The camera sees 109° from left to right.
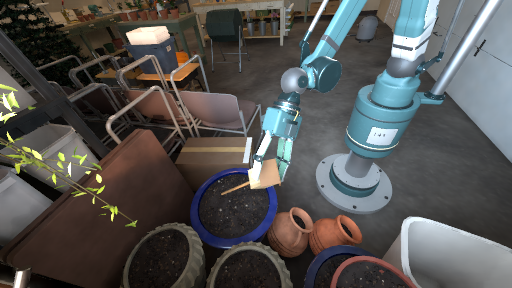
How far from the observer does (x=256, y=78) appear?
314.1 cm

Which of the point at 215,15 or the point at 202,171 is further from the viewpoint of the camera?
the point at 215,15

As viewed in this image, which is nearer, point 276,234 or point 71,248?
point 71,248

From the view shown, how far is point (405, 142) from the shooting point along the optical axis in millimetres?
1794

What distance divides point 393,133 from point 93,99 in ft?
7.445

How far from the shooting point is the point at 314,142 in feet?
6.248

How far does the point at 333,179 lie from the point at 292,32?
492.8 centimetres

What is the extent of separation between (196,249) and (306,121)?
173.2 cm

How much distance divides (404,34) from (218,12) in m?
3.061

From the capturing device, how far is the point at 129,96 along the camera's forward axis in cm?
149.8

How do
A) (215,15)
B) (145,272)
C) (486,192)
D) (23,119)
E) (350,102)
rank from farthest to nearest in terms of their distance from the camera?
(215,15) > (350,102) > (486,192) > (145,272) > (23,119)

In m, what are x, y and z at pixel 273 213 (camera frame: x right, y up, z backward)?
(0.095, -0.379, -1.015)

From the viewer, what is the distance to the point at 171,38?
2013 millimetres

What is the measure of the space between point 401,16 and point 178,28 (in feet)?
10.525

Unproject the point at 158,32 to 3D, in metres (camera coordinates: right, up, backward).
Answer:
(-0.984, 1.125, -1.879)

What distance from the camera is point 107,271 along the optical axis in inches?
33.00

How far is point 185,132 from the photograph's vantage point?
2.221m

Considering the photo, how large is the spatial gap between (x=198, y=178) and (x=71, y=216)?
80.4 centimetres

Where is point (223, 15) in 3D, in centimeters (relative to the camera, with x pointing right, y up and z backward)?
(-51.8, 204.8, -296.7)

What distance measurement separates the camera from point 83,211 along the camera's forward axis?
0.735 meters

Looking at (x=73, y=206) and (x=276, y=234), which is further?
(x=276, y=234)

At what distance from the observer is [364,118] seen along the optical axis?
3.324 feet

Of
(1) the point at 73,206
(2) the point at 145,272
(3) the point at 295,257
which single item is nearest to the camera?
(1) the point at 73,206
